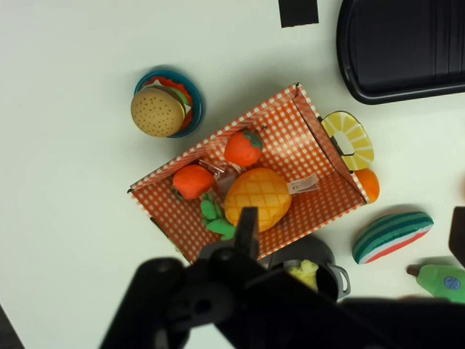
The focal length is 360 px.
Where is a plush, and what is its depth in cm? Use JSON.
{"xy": [257, 191], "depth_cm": 47.8}
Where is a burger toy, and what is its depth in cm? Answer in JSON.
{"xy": [158, 111], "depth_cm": 45.2}
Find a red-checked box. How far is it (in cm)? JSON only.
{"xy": [325, 204], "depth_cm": 49.2}
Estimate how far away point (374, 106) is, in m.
0.512
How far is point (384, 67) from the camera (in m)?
0.488
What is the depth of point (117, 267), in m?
0.643
